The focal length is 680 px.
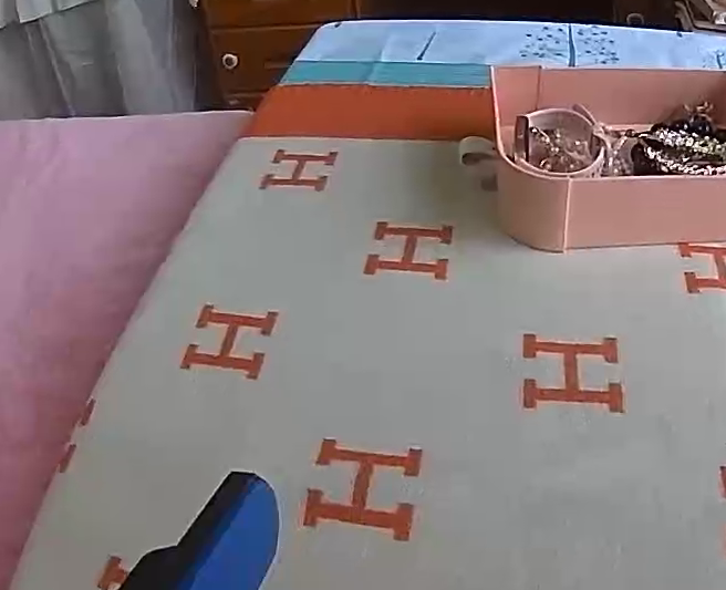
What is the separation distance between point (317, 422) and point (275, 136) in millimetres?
253

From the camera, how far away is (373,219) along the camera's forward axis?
0.40 m

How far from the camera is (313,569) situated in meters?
0.26

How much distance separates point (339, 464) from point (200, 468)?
66 millimetres

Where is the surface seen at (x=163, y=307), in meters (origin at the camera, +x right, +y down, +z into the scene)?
(-0.116, 0.007, 0.380)

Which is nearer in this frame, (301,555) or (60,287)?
(301,555)

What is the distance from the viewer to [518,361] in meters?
0.31

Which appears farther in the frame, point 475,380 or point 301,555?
point 475,380

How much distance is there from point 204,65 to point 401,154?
1235 mm

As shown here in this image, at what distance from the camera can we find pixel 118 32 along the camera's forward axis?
1.29m

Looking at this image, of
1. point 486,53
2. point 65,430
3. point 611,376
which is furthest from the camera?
point 486,53

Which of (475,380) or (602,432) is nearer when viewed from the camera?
(602,432)

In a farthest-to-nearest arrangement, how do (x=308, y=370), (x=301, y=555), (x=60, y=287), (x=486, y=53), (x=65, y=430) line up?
1. (x=60, y=287)
2. (x=486, y=53)
3. (x=65, y=430)
4. (x=308, y=370)
5. (x=301, y=555)

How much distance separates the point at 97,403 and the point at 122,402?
15 millimetres

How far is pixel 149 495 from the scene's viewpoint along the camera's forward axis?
295mm

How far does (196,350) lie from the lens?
13.88 inches

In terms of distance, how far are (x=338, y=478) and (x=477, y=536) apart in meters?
0.07

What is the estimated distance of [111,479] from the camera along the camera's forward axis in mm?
304

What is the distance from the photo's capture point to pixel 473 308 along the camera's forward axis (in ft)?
1.12

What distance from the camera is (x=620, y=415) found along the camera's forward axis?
0.28 m

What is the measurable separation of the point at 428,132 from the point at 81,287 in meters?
0.36

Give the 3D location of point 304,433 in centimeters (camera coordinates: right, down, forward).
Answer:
(-2.8, 6.2, 30.6)

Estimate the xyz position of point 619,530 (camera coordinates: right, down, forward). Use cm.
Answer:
(9.8, 9.5, 24.5)
